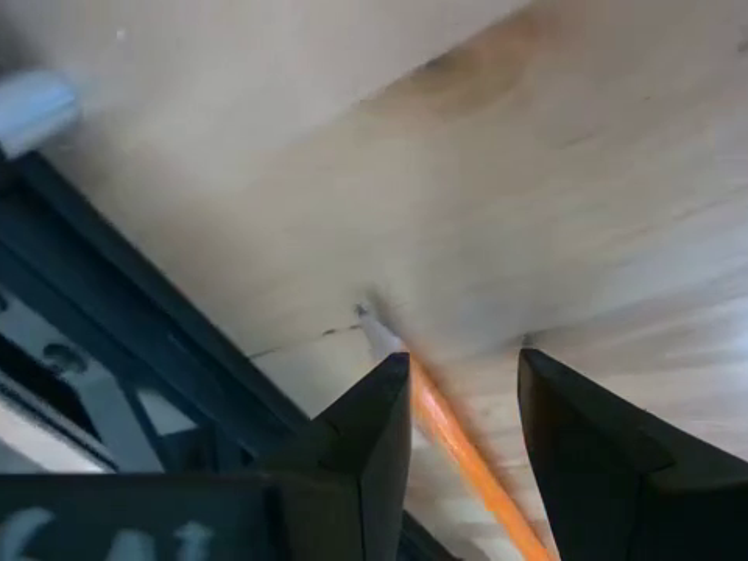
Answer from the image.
what in-plane offset gets the end effector aligned with the black frame rail @ (x=98, y=312) in the wrist cam view Shift 84 mm to the left and 10 mm up.
How far does the orange pencil @ (x=458, y=449) sit from the gripper fingertips? It measures 35 mm.
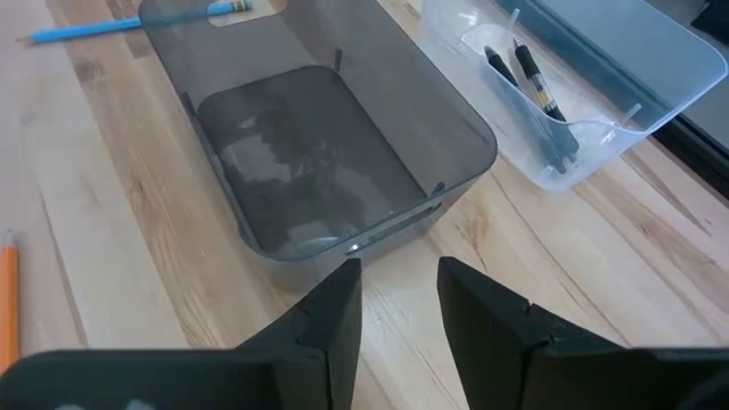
what in-plane offset gets the end effector aligned with the blue pencil @ (x=125, y=23) in the wrist cam view Shift 216 mm to the left and 92 mm up.
How far does the grey bin @ (x=330, y=148) sit from the gripper fingertips? It measures 187 mm.
